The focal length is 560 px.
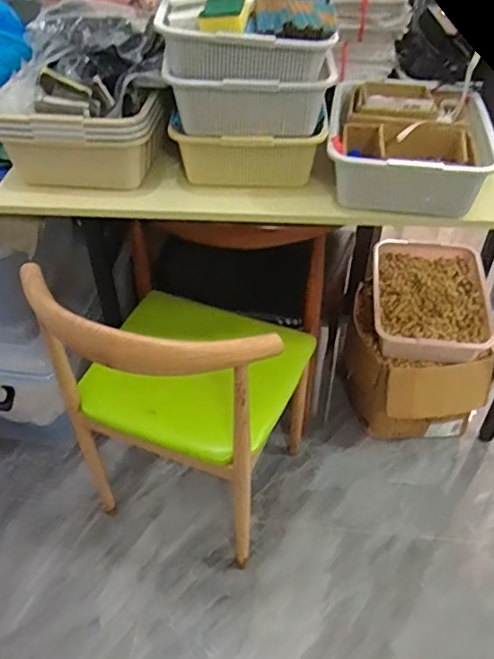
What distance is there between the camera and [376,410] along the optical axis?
1445 millimetres

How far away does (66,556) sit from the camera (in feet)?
4.202

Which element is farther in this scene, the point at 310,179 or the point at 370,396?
the point at 370,396

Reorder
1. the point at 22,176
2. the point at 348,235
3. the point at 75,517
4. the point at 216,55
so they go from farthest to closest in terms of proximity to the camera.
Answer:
the point at 348,235 → the point at 75,517 → the point at 22,176 → the point at 216,55

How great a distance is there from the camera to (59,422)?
1463mm

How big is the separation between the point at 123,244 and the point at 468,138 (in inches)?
29.86

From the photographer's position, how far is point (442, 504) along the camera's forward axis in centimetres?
139.5

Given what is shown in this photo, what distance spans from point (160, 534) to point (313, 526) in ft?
1.182

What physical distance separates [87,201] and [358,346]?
76.6 cm

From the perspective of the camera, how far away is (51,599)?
1.207m

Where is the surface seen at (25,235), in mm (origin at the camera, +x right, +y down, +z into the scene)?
(-446, -188, 1143)

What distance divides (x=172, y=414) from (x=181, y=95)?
1.787 ft

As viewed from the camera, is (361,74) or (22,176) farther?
(361,74)

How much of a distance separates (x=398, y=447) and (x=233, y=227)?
82.5 centimetres

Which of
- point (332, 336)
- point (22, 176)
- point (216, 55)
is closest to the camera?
point (216, 55)

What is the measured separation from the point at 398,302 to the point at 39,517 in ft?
3.295

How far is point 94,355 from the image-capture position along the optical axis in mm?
798

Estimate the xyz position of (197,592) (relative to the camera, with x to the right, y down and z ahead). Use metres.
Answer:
(-0.108, 0.571, 1.227)

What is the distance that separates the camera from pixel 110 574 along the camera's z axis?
1260mm

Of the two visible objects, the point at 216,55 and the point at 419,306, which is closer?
the point at 216,55

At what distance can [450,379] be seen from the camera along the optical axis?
1.336m

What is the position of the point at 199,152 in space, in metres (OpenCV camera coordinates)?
(-0.080, -0.302, 0.965)

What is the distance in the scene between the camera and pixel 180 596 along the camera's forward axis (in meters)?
1.221
